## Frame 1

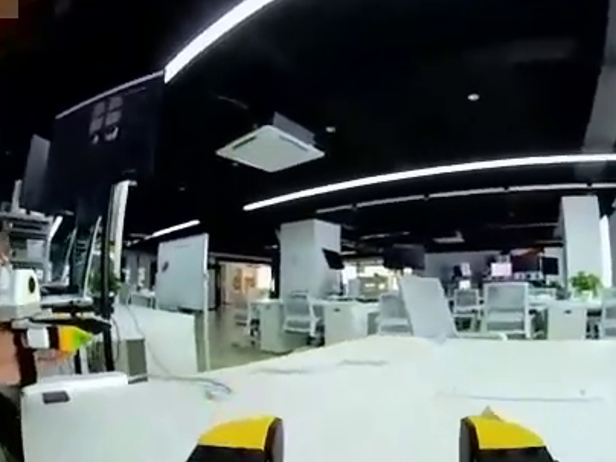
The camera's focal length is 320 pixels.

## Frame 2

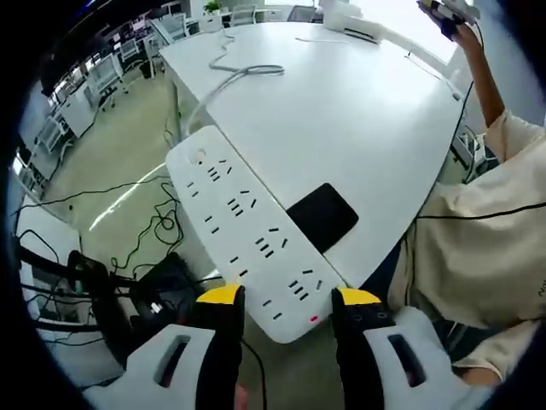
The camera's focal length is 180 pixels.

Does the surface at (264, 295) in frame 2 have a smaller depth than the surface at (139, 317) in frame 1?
yes

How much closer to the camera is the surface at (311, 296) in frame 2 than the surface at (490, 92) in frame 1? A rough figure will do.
2.4 metres

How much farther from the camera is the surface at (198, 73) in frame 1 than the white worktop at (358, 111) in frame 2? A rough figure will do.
2.3 metres

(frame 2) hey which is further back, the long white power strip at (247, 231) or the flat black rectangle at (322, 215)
the flat black rectangle

